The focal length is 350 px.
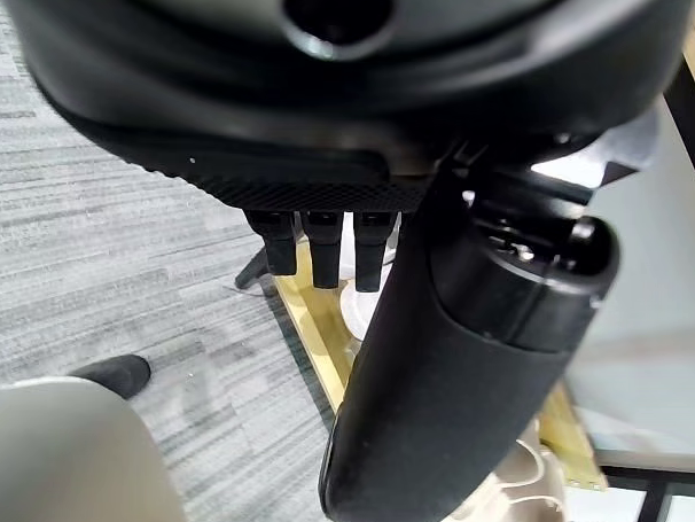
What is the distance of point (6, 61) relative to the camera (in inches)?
21.96

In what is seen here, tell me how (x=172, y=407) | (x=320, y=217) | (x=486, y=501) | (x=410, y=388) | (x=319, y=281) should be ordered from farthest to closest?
(x=172, y=407) > (x=486, y=501) > (x=319, y=281) > (x=320, y=217) > (x=410, y=388)

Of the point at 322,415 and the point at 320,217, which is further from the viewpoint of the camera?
the point at 322,415

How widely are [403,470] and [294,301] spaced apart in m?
0.55

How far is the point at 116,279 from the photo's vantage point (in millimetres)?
553

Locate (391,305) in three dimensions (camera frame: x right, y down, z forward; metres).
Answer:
(0.008, 0.008, 0.061)

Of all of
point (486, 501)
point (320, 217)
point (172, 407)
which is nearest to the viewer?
point (320, 217)

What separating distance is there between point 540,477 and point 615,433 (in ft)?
0.48

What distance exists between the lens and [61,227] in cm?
53.7

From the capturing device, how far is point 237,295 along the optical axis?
0.64m

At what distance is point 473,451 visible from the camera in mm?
62

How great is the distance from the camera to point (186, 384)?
1.834 ft

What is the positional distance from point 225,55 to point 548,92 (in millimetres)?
40

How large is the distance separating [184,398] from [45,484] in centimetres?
45.4

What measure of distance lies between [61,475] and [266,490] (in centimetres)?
52.3

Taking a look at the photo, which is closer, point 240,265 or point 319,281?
point 319,281

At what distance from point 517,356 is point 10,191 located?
700 mm

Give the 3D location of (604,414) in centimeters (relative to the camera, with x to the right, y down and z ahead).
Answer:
(37.4, 22.3, 48.9)

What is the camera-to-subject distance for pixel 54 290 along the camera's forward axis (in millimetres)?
514

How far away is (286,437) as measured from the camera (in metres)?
0.61

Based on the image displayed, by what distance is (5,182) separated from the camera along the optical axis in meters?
0.52

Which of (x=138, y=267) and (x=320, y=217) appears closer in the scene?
(x=320, y=217)

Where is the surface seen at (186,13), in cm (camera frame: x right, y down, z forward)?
(-1.8, -2.7, 4.1)
